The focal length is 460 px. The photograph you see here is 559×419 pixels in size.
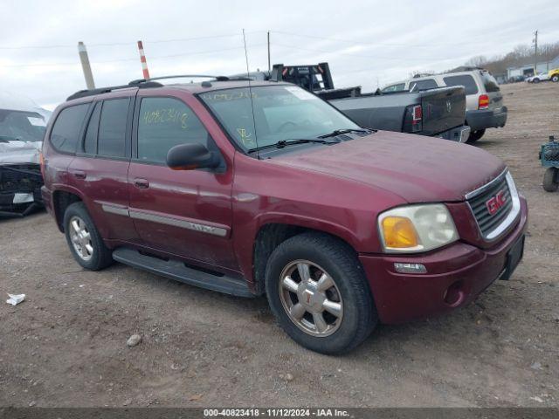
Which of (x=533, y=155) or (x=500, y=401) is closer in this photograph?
(x=500, y=401)

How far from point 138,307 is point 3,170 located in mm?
4827

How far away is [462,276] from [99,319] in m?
2.88

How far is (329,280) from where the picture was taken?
111 inches

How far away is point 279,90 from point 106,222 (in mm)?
2031

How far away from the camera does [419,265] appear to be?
2.51 meters

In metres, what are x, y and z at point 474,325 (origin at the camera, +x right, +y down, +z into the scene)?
(1.36, 0.81, 3.20)

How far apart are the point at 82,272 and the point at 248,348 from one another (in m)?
2.60

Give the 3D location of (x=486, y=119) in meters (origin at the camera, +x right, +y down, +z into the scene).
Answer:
(4.65, -2.03, 10.30)

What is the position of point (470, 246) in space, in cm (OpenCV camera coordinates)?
(108, 21, 261)

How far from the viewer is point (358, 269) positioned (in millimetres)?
2705

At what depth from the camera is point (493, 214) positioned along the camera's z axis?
2887 millimetres

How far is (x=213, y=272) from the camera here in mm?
3705

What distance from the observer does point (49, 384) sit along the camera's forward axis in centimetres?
298

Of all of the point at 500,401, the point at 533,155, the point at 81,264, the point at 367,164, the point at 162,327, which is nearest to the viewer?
the point at 500,401

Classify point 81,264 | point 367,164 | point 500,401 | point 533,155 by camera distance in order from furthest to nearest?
point 533,155, point 81,264, point 367,164, point 500,401

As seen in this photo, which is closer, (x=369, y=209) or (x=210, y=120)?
(x=369, y=209)

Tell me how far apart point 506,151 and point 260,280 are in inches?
323

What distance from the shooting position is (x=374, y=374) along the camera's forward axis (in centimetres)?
279

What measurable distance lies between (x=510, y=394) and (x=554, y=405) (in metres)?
0.21

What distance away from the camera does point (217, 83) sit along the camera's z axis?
160 inches

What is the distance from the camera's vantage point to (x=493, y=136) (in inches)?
495

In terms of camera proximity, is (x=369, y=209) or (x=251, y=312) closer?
(x=369, y=209)
